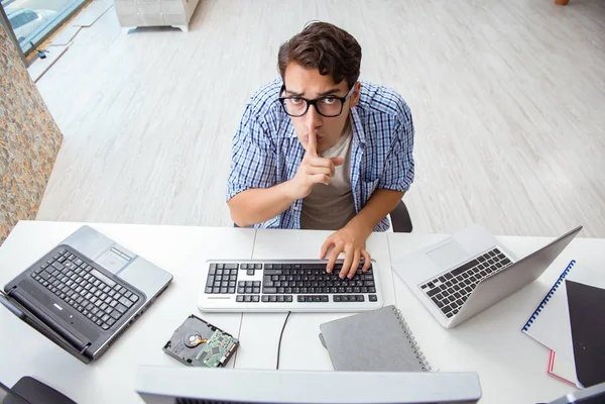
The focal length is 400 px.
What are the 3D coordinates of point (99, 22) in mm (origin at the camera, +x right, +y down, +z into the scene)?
(-2054, -1809, 4035)

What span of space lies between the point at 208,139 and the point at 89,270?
1805mm

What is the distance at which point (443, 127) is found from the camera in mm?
2855

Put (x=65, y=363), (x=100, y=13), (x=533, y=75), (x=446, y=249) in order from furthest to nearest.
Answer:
(x=100, y=13), (x=533, y=75), (x=446, y=249), (x=65, y=363)

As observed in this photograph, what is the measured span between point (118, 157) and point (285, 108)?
195 cm

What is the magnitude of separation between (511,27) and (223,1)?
3.06 meters

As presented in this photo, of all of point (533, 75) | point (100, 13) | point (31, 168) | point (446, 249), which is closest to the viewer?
point (446, 249)

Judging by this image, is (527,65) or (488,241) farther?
(527,65)

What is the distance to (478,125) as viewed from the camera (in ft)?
9.43

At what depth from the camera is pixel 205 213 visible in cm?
229

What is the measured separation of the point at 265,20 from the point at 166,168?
233cm

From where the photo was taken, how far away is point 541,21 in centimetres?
407

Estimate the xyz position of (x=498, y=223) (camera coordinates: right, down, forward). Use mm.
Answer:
(1107, 122, 2252)

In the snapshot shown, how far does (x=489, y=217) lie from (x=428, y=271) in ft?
4.63

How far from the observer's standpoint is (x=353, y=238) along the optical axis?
3.69 ft

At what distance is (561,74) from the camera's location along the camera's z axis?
3.33m

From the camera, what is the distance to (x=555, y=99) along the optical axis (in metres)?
3.07

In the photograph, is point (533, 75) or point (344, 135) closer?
point (344, 135)

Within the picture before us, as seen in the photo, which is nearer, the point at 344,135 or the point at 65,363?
the point at 65,363

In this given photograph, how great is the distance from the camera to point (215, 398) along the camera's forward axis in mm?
464

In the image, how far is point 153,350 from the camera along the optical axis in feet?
3.04

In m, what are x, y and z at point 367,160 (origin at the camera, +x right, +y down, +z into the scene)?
(0.21, -0.13, 1.27)

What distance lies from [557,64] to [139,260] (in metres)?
3.80
